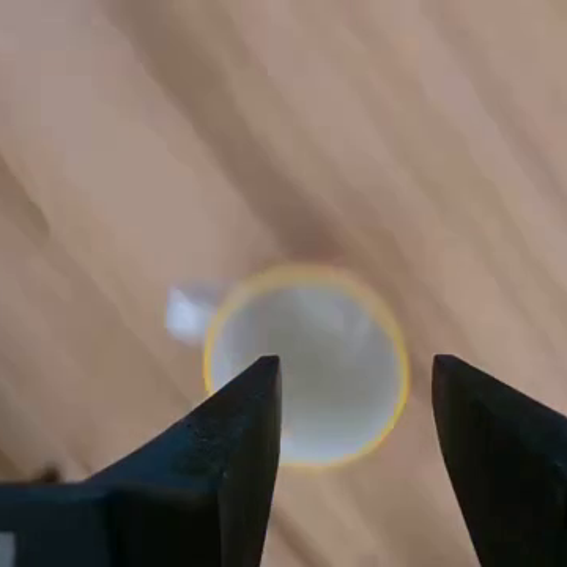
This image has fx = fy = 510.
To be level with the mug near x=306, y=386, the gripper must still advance 9.3 cm.
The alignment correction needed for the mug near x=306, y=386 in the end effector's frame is 1.4 cm left and 6.1 cm down.
